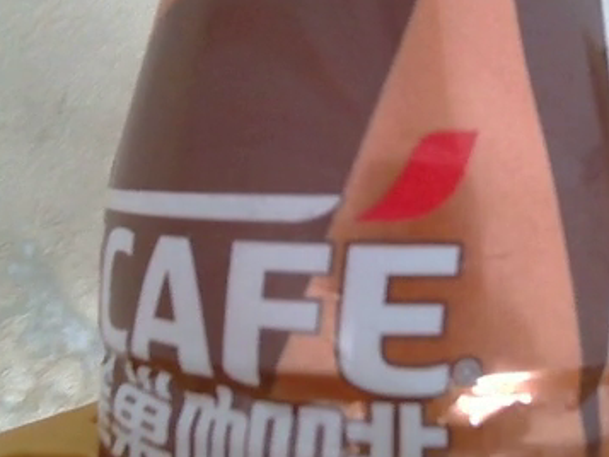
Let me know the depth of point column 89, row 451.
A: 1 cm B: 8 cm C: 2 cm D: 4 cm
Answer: B
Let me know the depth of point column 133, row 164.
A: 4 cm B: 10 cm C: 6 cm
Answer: C
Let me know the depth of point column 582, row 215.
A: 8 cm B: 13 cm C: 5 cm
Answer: C
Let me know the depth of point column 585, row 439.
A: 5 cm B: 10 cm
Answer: A
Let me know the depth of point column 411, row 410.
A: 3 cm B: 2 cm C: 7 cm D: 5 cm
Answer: D
